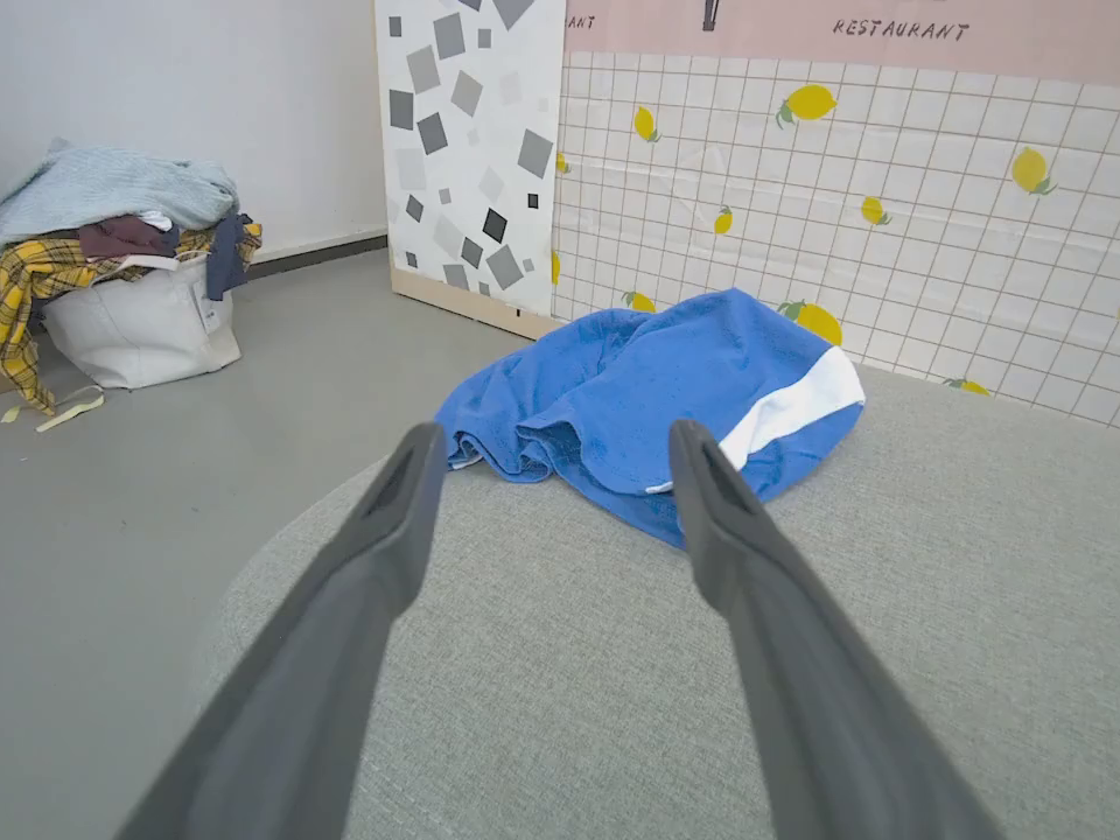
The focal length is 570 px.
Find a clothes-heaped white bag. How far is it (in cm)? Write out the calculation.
Pixel: (141, 331)
Opposite edges: (67, 357), (231, 302)
Size in the image = √((231 - 67)² + (357 - 302)²) = 173 px
Real size ≈ 34.4 cm
Depth = focal length × real size / size in the image = 570 × 34.4 / 173 = 113.3 cm
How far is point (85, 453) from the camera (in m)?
1.01
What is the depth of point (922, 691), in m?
0.23
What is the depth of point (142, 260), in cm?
104.8
